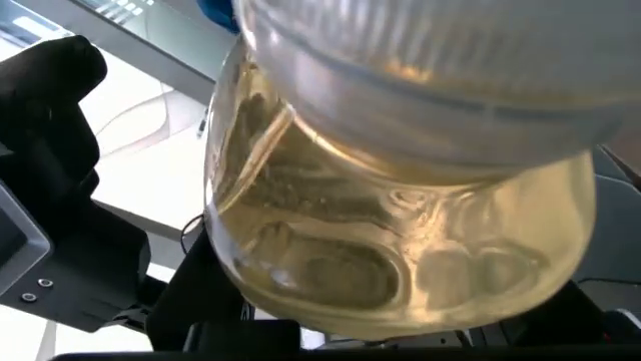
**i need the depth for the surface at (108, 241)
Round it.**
7 inches

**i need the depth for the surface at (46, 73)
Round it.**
5 inches

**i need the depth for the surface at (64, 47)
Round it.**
6 inches

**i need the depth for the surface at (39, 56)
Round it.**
5 inches

